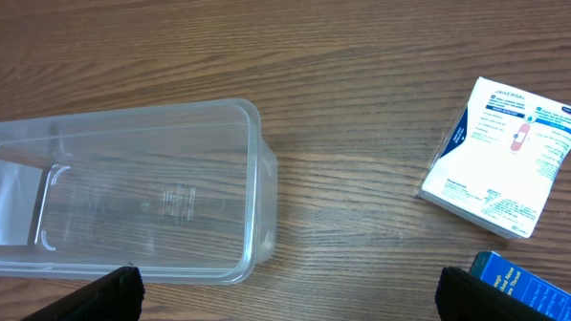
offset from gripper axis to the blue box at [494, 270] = Right 15 centimetres, down 9 centimetres.
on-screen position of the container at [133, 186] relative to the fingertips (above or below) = Above.
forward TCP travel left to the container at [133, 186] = 24 centimetres.
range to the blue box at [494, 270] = 23 centimetres.
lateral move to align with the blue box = Right 15 centimetres.
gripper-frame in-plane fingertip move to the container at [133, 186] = Left 18 centimetres, down 9 centimetres.
